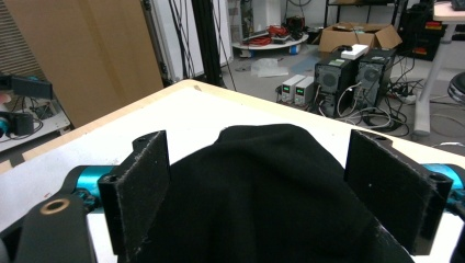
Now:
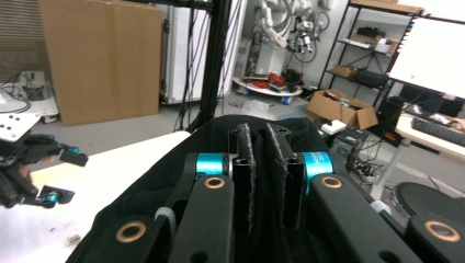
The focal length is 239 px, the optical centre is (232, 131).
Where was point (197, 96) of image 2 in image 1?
[201, 70]
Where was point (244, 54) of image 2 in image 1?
[236, 15]
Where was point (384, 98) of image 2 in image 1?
[403, 11]
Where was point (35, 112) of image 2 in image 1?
[49, 128]
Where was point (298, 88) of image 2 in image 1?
[304, 33]
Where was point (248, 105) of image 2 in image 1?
[256, 66]
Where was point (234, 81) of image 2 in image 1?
[234, 47]
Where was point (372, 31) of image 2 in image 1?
out of view
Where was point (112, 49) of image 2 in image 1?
[99, 42]
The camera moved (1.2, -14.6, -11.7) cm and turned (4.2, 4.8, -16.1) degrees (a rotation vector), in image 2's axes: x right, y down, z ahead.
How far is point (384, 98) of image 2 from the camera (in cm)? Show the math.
Same point in image 1: (403, 11)
Lens distortion: small
With the camera's turn undone = (403, 11) rotated by (-4.2, -4.8, 16.1) degrees = (392, 83)
Disparity in y = 83 - 98 = -15 px
Pixels from centre = 83 - 131 = -48 px
Depth = (focal length * move down - pixels from centre * move ahead) / disparity = (239 * (-14.6) - (-48) * (-11.7)) / (-15) = (-3489.4 - 561.6) / (-15) = -4051 / (-15) = 270.1 cm
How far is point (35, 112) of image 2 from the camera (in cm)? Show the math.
Same point in image 1: (49, 128)
Lens distortion: small
With the camera's turn undone = (49, 128) rotated by (-4.2, -4.8, 16.1) degrees = (23, 89)
Disparity in y = 89 - 112 = -23 px
Pixels from centre = 89 - 131 = -42 px
Depth = (focal length * move down - pixels from centre * move ahead) / disparity = (239 * (-14.6) - (-42) * (-11.7)) / (-23) = (-3489.4 - 491.4) / (-23) = -3980.8 / (-23) = 173.1 cm
